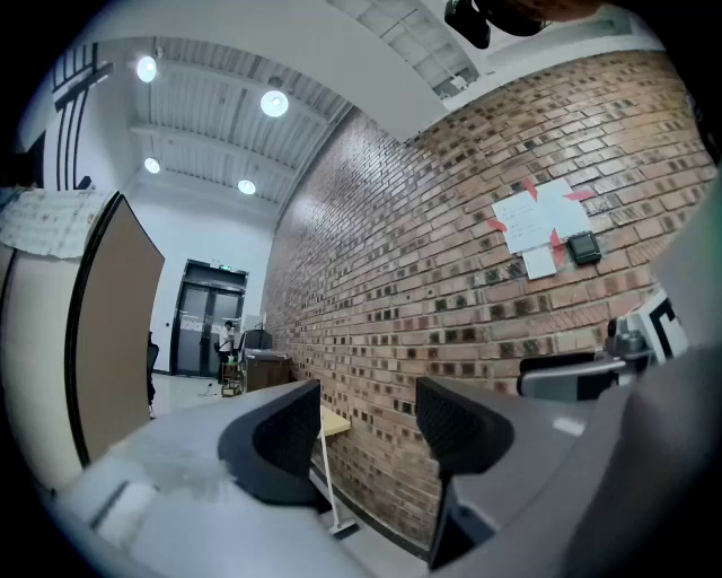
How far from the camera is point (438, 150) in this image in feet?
2.294

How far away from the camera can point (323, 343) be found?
1.249 m

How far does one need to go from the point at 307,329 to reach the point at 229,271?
4.507 m

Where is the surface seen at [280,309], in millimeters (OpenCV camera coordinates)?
(-1332, 288, 2509)

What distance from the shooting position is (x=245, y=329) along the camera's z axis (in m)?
3.587

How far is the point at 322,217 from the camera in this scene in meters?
1.794

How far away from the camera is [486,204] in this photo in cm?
50.5

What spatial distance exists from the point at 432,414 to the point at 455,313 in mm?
567

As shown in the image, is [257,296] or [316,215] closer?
[316,215]

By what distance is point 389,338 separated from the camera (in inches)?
30.34

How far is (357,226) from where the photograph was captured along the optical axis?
116.5cm

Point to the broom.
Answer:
[328, 475]

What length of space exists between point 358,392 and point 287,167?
549.4cm

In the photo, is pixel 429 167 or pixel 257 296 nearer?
pixel 429 167

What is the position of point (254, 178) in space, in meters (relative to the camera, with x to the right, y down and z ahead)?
(-3.339, -3.422, 4.041)

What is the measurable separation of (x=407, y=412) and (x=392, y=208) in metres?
1.033

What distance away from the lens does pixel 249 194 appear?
4.674 metres

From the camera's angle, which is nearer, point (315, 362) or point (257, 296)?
point (315, 362)
